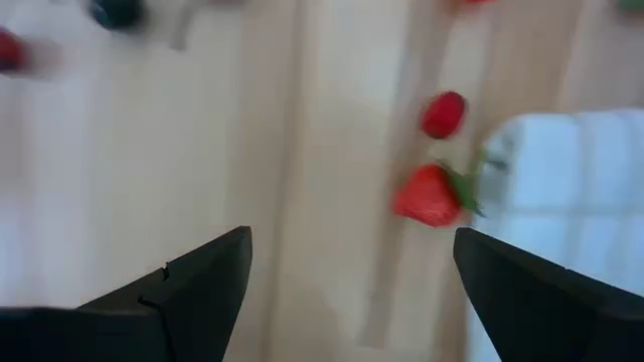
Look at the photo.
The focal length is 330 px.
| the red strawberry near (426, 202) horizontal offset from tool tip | 42 mm right |
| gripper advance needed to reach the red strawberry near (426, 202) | 57 mm |
